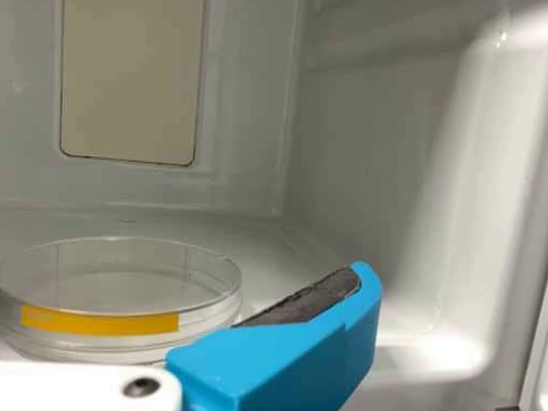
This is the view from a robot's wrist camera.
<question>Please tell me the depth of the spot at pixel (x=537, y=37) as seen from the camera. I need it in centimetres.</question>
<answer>Maybe 15.8 centimetres.</answer>
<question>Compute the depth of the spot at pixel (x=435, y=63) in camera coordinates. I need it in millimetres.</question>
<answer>209 millimetres.</answer>
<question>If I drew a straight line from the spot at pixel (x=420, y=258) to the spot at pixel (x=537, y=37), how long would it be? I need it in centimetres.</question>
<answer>Estimated: 9.7 centimetres.</answer>
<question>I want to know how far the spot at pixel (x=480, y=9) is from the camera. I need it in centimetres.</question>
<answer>It's 18.4 centimetres away.</answer>
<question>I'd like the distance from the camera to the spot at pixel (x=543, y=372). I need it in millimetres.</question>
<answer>147 millimetres from the camera.</answer>
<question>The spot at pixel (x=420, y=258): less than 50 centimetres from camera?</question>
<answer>yep</answer>
